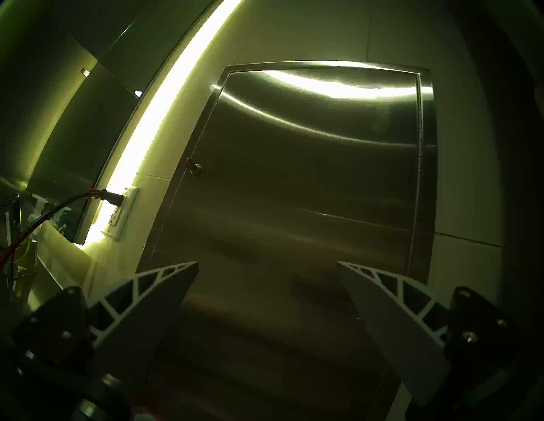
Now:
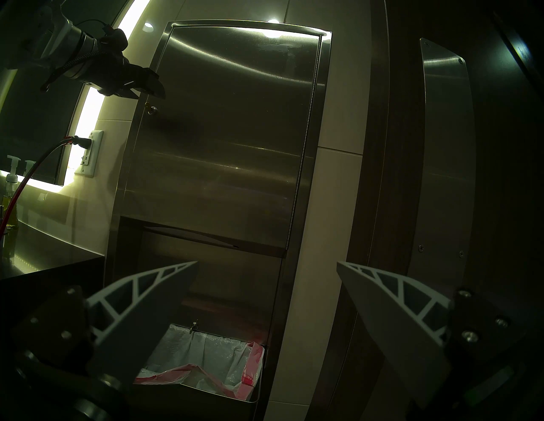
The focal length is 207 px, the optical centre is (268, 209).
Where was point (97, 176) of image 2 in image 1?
[123, 238]
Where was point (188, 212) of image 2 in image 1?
[219, 318]
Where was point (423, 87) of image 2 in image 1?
out of view
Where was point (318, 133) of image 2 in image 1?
[432, 215]
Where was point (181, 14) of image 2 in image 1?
[239, 59]
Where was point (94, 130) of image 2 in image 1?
[130, 186]
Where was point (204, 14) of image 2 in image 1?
[267, 58]
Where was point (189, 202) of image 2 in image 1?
[223, 303]
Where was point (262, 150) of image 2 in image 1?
[341, 238]
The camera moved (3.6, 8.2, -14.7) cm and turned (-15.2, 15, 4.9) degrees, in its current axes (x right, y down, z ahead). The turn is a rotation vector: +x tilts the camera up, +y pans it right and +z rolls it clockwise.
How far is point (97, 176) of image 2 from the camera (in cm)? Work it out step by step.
Match in image 1: (123, 238)
Lens distortion: too large to triangulate
Estimated depth ≈ 45.6 cm
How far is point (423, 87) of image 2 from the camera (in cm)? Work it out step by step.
Match in image 1: out of view, so can't triangulate
Estimated depth ≈ 18.0 cm
